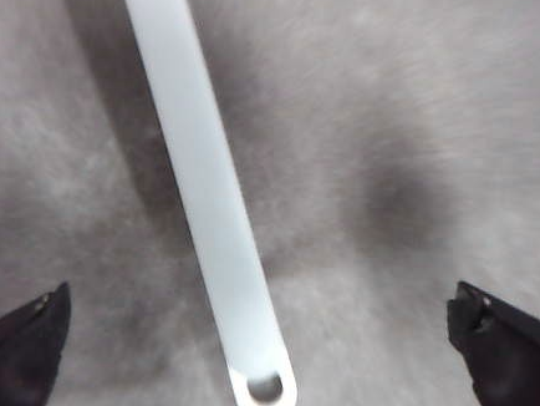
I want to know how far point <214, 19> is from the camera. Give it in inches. 8.0
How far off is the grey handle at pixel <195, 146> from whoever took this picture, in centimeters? 18.1
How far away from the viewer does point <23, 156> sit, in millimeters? 185
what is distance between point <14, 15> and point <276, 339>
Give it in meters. 0.142
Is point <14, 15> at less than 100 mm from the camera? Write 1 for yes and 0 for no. 0
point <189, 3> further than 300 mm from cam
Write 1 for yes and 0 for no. 0
